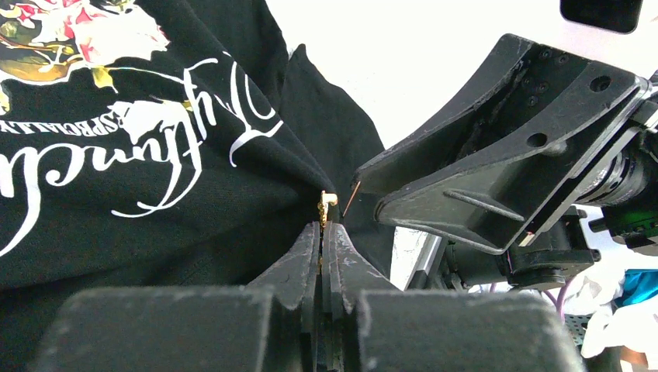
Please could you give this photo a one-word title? Grippers
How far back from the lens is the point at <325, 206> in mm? 151 mm
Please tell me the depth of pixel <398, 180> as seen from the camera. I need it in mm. 192 mm
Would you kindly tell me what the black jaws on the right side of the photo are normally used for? They are normally used for gripping and holding objects.
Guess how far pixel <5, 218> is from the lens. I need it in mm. 134 mm
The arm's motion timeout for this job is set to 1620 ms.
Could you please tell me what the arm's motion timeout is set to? The arm's motion timeout is set to 1620 ms.
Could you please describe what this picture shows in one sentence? A robot's wrist camera looks past its dark gripper at black fabric with white script lettering and a floral print, while another black robotic gripper reaches in from the right.
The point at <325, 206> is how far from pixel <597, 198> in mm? 190 mm
